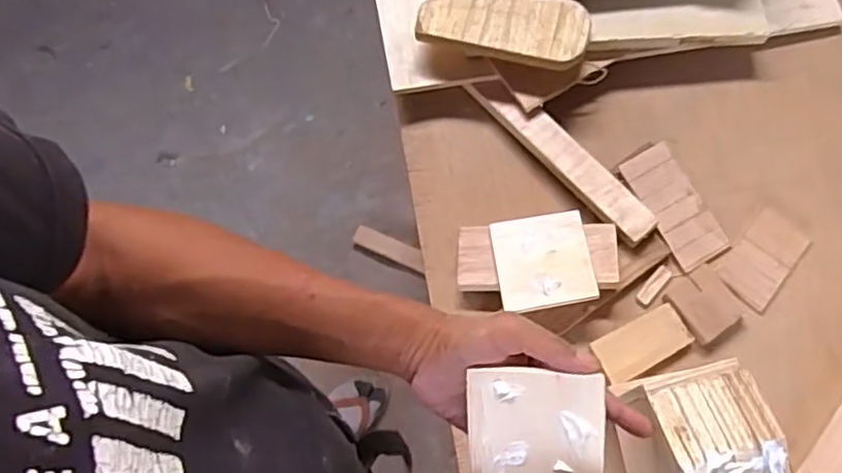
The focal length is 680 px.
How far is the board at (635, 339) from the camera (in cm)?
64.2
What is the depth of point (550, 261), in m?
0.637
